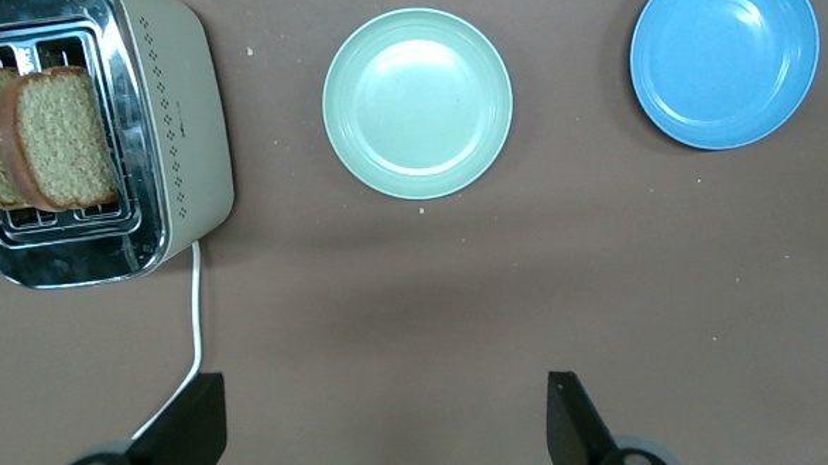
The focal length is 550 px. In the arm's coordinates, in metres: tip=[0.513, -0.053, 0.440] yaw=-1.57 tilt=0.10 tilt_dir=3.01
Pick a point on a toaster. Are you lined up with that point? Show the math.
Toaster: at (37, 16)
Going straight down, the gripper lands at: (418, 158)
Gap right in the picture ≈ -0.277 m
Gap up in the picture ≈ 0.140 m
Picture right, in the arm's axes = (cos(yaw), sin(yaw)) = (cos(-1.57), sin(-1.57)) = (0.001, -1.000)
Picture up, in the arm's axes = (-sin(yaw), cos(yaw)) = (1.000, 0.001)
Move = gap right × picture right + gap up × picture up = -0.277 × (0.001, -1.000) + 0.140 × (1.000, 0.001) = (0.140, 0.277) m
New position = tip + move = (0.513, -0.053) + (0.140, 0.277) = (0.653, 0.224) m
Length of the move = √(0.140² + 0.277²) = 0.310 m
Lined up (within 0.02 m)? 0.310 ≥ 0.02, so no
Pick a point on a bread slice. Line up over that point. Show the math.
Bread slice: at (52, 139)
Going straight down, the gripper lands at: (418, 158)
Gap right in the picture ≈ -0.260 m
Gap up in the picture ≈ 0.051 m
Picture right, in the arm's axes = (cos(yaw), sin(yaw)) = (cos(-1.57), sin(-1.57)) = (0.001, -1.000)
Picture up, in the arm's axes = (-sin(yaw), cos(yaw)) = (1.000, 0.001)
Move = gap right × picture right + gap up × picture up = -0.260 × (0.001, -1.000) + 0.051 × (1.000, 0.001) = (0.051, 0.260) m
New position = tip + move = (0.513, -0.053) + (0.051, 0.260) = (0.564, 0.207) m
Length of the move = √(0.051² + 0.260²) = 0.265 m
Lined up already (within 0.02 m)? 0.265 ≥ 0.02, so no
